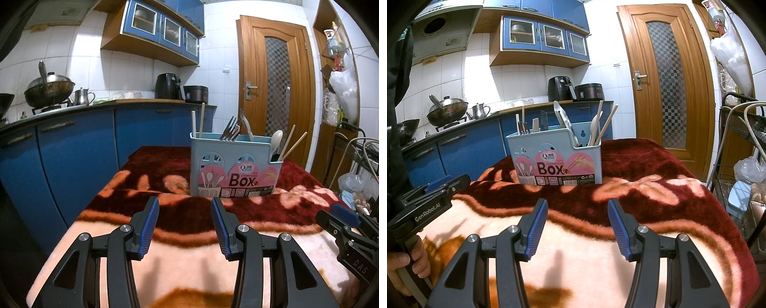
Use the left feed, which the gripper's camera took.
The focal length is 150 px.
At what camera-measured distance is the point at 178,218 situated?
0.21 metres

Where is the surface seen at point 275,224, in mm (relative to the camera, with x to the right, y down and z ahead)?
(139, 98, 183)

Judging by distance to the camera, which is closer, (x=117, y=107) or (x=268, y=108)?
(x=117, y=107)

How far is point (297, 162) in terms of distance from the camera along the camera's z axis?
4.023 feet

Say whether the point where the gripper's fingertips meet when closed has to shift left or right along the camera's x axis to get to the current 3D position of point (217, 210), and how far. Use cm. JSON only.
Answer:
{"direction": "right", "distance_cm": 2.2}

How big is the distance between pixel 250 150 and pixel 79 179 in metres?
0.65

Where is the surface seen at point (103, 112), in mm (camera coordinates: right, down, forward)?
(-372, -223, 554)

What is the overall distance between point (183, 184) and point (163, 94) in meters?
1.10

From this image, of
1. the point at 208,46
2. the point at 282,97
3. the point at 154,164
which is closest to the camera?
the point at 154,164

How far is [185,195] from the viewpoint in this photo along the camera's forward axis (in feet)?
0.87

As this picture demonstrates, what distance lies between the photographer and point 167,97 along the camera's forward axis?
1.19 meters

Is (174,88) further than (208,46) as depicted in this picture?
No

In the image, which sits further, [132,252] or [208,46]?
[208,46]

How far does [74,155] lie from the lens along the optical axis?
0.48m

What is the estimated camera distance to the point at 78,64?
66.6 cm

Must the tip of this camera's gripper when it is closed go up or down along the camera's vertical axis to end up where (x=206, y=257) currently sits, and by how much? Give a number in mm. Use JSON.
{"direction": "down", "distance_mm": 78}

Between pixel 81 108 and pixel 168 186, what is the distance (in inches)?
18.65

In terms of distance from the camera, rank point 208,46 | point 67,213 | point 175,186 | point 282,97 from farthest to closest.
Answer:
point 208,46 → point 282,97 → point 67,213 → point 175,186

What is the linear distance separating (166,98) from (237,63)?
899mm

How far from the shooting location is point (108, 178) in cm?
66.0

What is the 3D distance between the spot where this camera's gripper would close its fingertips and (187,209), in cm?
10.6

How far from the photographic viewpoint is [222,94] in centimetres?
149.0

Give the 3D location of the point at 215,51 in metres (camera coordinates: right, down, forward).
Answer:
(0.332, -1.293, 1.330)

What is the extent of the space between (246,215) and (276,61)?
1531 mm

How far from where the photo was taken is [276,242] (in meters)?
0.06

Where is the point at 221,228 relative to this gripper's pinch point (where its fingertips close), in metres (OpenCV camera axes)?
(0.022, 0.006, -0.049)

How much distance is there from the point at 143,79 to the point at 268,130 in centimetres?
133.0
